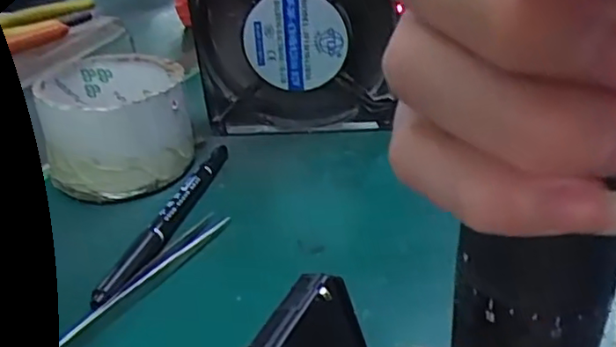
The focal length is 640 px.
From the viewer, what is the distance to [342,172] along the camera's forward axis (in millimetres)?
365

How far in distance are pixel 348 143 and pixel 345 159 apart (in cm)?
1.6

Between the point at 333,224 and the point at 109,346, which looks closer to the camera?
the point at 109,346

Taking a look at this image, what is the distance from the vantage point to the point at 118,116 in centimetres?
32.6

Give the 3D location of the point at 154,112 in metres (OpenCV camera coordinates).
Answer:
(-0.081, -0.032, 0.335)

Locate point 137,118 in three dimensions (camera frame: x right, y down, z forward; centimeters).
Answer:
(-8.8, -2.9, 33.0)

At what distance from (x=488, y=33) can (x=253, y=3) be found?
0.27 meters

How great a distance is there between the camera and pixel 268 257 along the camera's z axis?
0.30 meters

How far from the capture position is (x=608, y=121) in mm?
104

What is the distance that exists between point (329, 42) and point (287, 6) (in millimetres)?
32

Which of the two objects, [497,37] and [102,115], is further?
[102,115]

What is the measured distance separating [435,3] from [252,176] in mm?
263

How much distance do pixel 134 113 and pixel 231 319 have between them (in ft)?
0.41

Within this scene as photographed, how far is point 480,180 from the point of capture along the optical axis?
4.59 inches

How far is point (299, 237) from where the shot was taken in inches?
12.38

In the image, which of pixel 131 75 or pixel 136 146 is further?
pixel 131 75

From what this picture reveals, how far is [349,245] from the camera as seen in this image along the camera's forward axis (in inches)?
11.98

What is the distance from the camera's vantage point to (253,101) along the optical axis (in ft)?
1.33

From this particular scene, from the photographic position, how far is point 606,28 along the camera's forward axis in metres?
0.10

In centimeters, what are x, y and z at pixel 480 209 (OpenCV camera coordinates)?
(3.3, 0.7, 11.9)

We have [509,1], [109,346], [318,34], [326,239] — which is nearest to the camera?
[509,1]

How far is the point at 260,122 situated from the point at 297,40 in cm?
6.3

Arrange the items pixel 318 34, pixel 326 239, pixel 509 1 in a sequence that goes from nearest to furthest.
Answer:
pixel 509 1, pixel 326 239, pixel 318 34
